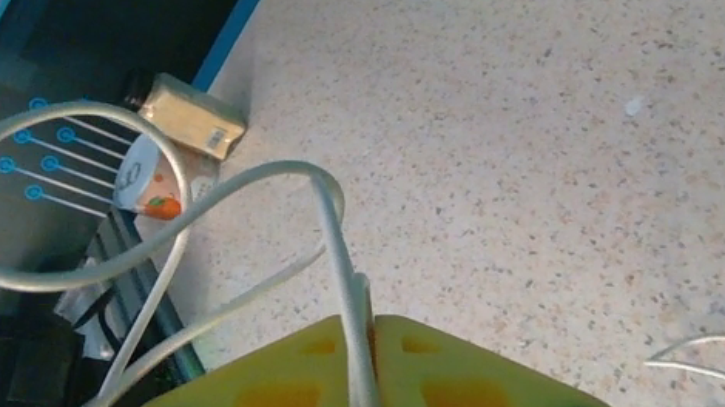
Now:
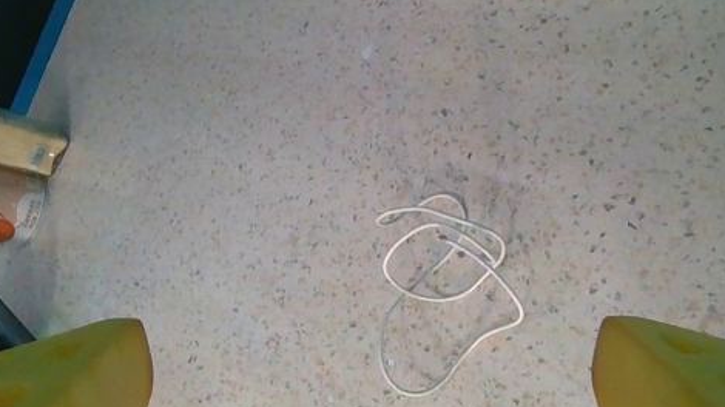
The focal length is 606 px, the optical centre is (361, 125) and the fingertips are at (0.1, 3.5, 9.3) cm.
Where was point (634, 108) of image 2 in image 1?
out of view
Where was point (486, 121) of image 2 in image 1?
out of view
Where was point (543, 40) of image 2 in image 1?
out of view
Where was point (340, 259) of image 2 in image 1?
[562, 374]
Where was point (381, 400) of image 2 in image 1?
out of view
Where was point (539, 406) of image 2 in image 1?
out of view
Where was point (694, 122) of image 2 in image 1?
out of view
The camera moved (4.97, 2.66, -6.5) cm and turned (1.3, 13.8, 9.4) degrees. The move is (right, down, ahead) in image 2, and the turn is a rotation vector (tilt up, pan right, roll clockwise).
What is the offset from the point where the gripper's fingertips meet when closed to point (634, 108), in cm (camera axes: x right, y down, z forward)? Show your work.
Same point in image 1: out of view, so can't triangulate
Depth ≈ 25.6 cm
Right of the camera = (x - centre x) * depth / focal length = (634 - 361) * 25.6 / 606 = 11.5 cm
Down from the camera = (y - centre y) * depth / focal length = (108 - 125) * 25.6 / 606 = -0.7 cm
From the fingertips = (right, down, depth) - fingertips = (11.5, -0.7, 25.6) - (0.1, 3.5, 9.3) = (11.4, -4.2, 16.3) cm
Is that point where the fingertips would close? no
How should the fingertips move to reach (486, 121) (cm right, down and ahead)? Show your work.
Same point in image 1: out of view, so can't triangulate
Depth ≈ 29.9 cm
Right of the camera = (x - centre x) * depth / focal length = (486 - 361) * 29.9 / 606 = 6.2 cm
Down from the camera = (y - centre y) * depth / focal length = (121 - 125) * 29.9 / 606 = -0.2 cm
From the fingertips = (right, down, depth) - fingertips = (6.2, -0.2, 29.9) - (0.1, 3.5, 9.3) = (6.1, -3.7, 20.6) cm
Is that point where the fingertips would close? no
